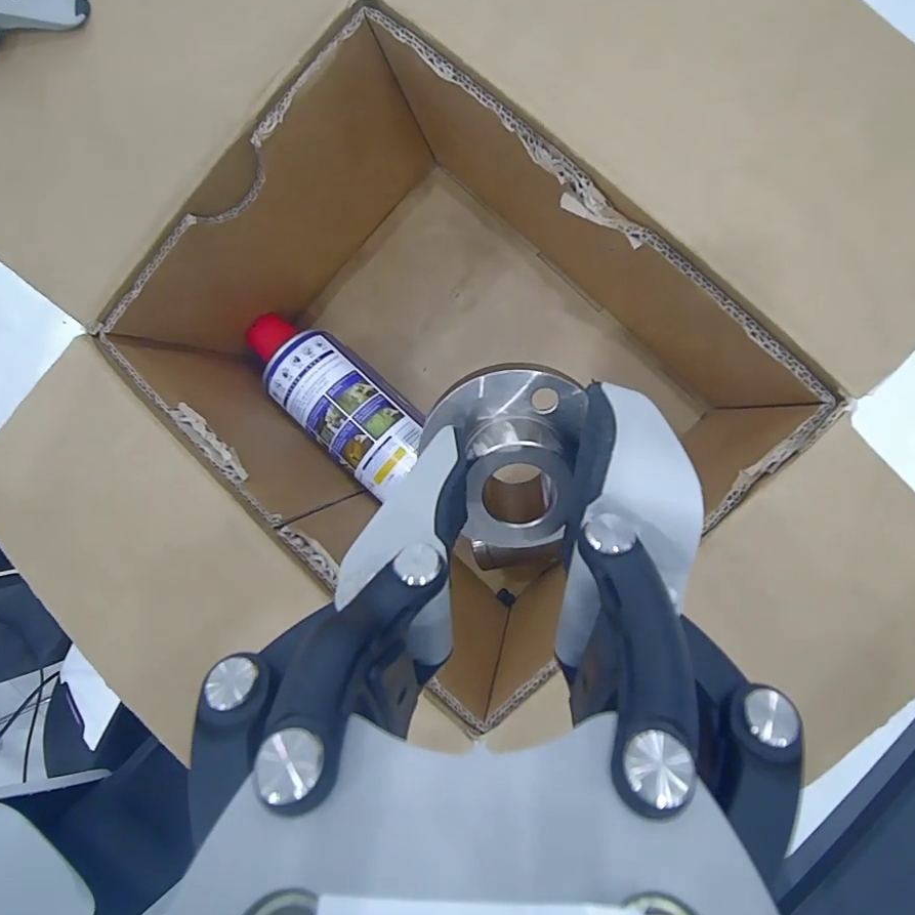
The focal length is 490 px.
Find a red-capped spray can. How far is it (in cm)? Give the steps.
Position in the image: (337, 403)
Edges: (302, 428), (364, 364)
Apparent size = √((364 − 302)² + (428 − 364)²) = 89 px
Actual size ≈ 6.3 cm
Depth = focal length × actual size ÷ apparent size = 490 × 6.3 ÷ 89 = 34.7 cm
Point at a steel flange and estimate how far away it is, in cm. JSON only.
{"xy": [499, 408], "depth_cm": 13.5}
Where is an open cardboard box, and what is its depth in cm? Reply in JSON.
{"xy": [726, 246], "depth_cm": 21.0}
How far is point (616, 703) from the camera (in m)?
0.067
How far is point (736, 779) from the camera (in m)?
0.062
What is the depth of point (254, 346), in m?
0.365
